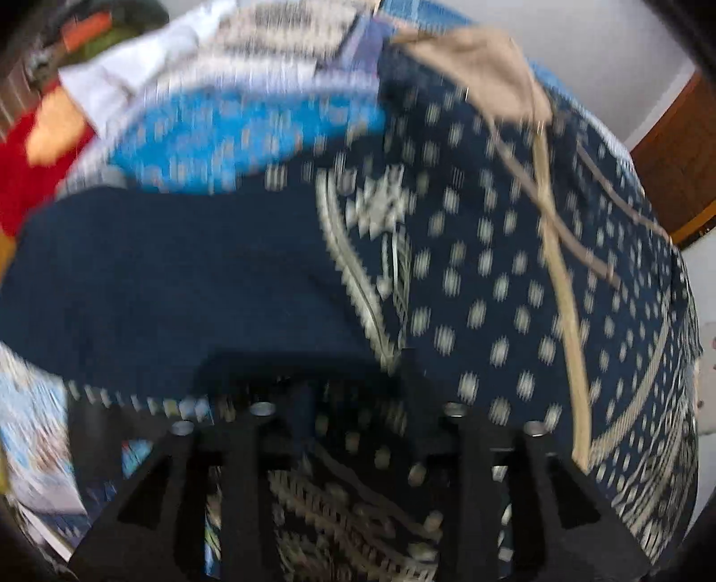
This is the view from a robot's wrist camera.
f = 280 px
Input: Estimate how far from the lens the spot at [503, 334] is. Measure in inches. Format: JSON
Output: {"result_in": 5.7}
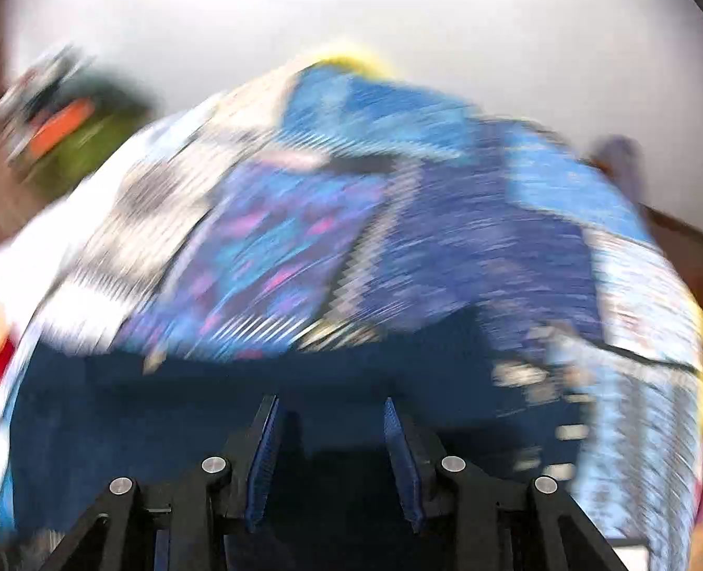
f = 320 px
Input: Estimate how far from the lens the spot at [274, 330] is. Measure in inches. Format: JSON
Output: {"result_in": 8.1}
